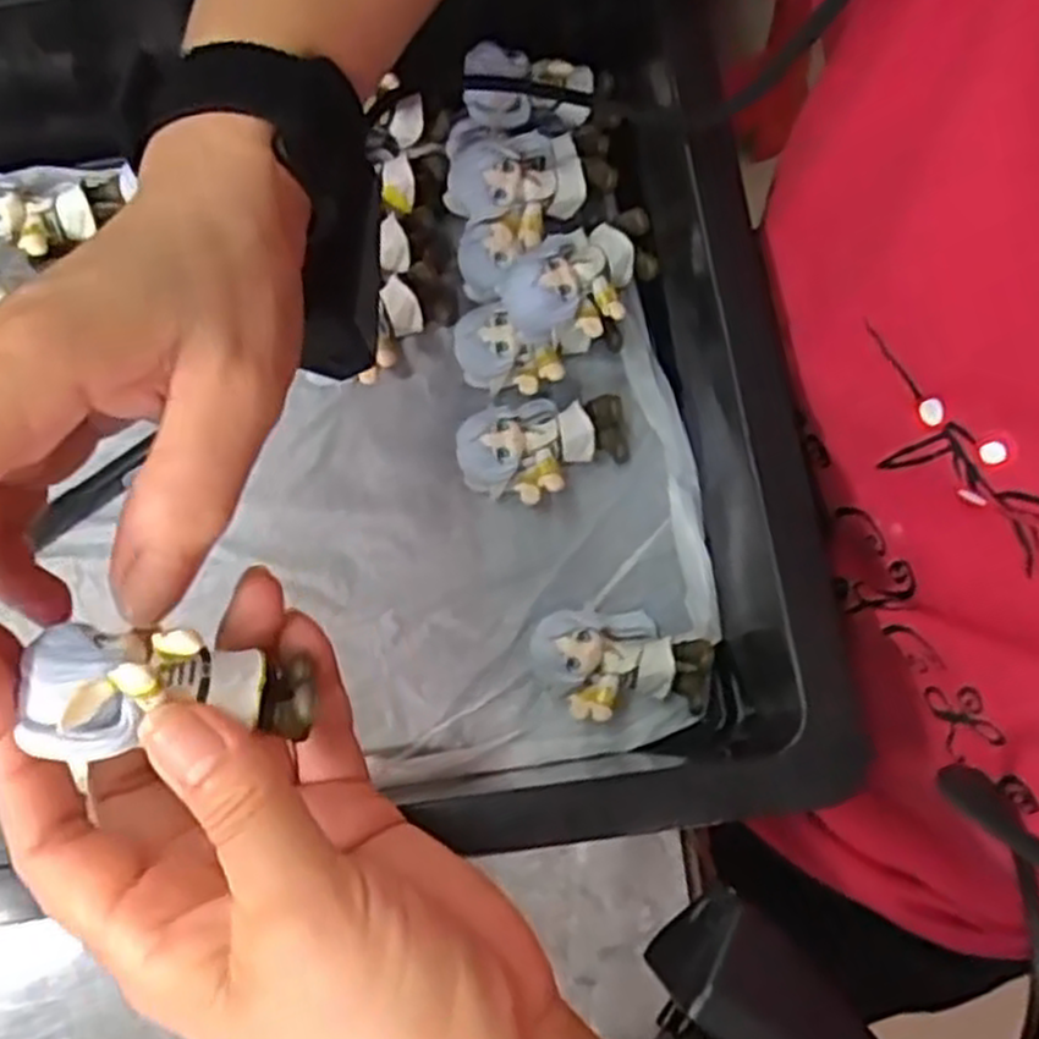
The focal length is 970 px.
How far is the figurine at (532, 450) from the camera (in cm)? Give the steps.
Endpoints: (458, 465), (628, 439)
True span ≈ 6.4 cm
Span in the image = √((628 − 458)² + (465 − 439)²) = 172 px
Distance from the camera = focal length × true span ÷ span in the image = 970 × 6.4 ÷ 172 = 36.1 cm
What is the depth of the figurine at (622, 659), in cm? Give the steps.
Endpoints: (531, 661), (712, 665)
True span ≈ 6.4 cm
Span in the image = √((712 − 531)² + (665 − 661)²) = 181 px
Distance from the camera = focal length × true span ÷ span in the image = 970 × 6.4 ÷ 181 = 34.3 cm
